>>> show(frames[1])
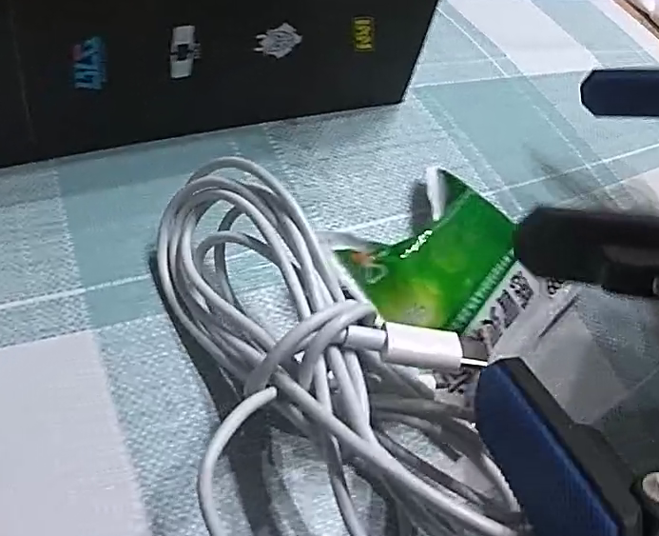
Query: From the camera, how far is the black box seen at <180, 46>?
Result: 15.8 cm.
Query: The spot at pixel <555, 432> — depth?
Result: 9.1 cm.
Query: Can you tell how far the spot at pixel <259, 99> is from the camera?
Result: 19.1 cm.
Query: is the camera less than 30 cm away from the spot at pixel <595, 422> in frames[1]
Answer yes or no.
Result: Yes.
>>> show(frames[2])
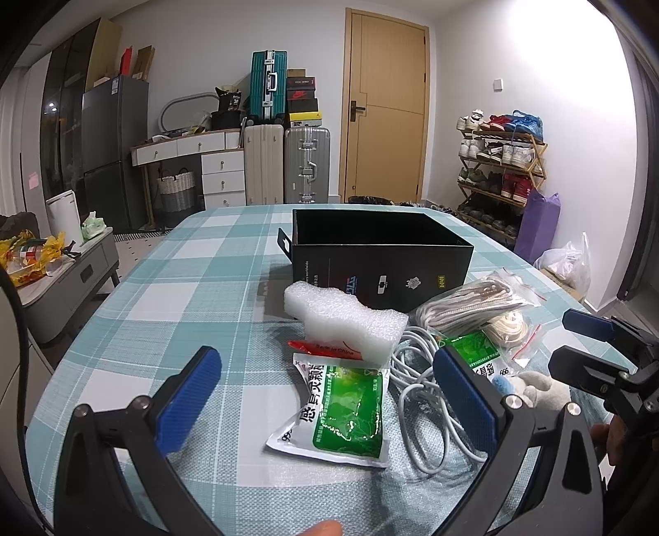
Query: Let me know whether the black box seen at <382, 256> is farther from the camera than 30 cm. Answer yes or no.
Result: No.
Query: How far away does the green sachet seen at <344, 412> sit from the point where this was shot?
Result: 13.2 cm.
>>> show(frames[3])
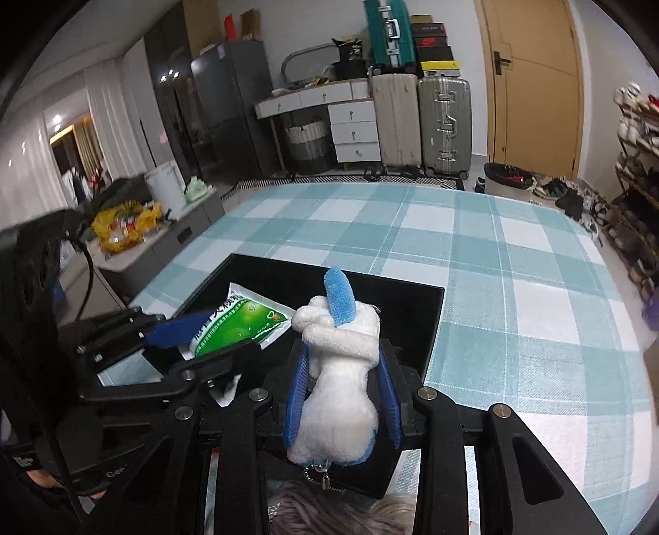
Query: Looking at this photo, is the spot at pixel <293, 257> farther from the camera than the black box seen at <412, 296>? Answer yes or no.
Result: Yes.
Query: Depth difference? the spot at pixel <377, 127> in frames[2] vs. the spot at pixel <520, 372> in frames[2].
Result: 198.1 cm.
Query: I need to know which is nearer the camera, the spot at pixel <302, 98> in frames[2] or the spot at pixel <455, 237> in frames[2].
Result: The spot at pixel <455, 237> in frames[2].
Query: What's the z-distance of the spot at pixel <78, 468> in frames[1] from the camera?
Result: 12.0 cm.
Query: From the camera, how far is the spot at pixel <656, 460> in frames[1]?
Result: 15.8 cm.
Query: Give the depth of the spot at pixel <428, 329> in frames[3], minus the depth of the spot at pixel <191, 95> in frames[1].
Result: -5.2 cm.
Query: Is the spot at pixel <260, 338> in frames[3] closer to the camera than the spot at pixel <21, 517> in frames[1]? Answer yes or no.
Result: No.
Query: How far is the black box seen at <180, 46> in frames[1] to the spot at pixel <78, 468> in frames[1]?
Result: 11.9 cm.
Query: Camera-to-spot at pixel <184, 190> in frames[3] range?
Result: 91.7 cm.
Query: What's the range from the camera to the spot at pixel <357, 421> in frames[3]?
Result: 8.0 cm.
